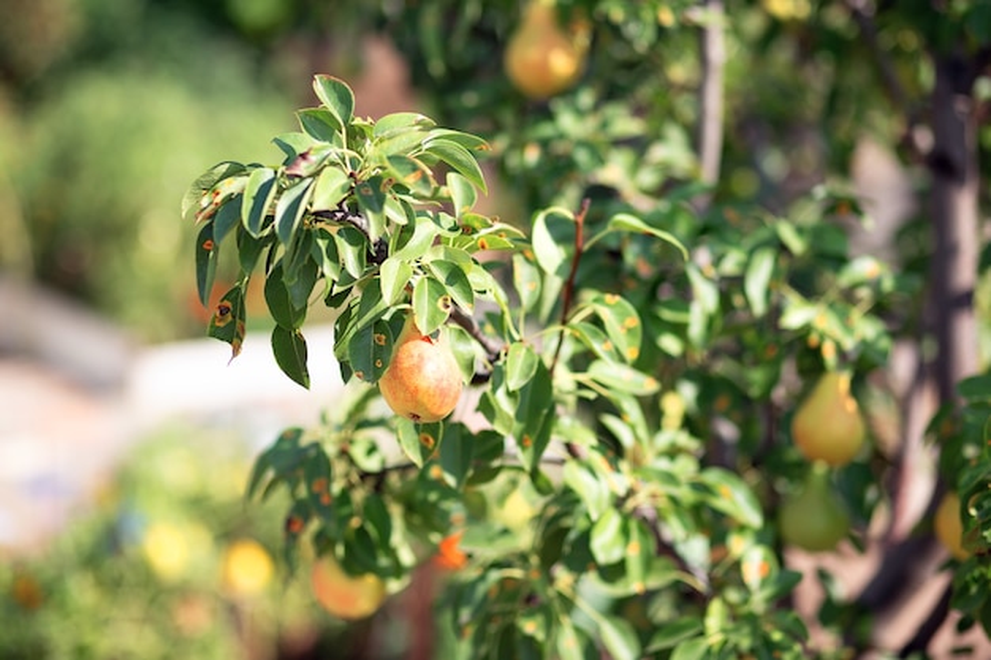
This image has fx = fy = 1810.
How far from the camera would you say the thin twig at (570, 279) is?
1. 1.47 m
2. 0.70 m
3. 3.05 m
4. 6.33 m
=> 1
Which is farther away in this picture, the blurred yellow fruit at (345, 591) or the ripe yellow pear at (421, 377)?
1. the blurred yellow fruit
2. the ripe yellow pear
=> 1
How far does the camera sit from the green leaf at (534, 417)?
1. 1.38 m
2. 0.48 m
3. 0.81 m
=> 1
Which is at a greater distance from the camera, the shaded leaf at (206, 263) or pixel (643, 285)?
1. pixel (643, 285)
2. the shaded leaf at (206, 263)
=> 1
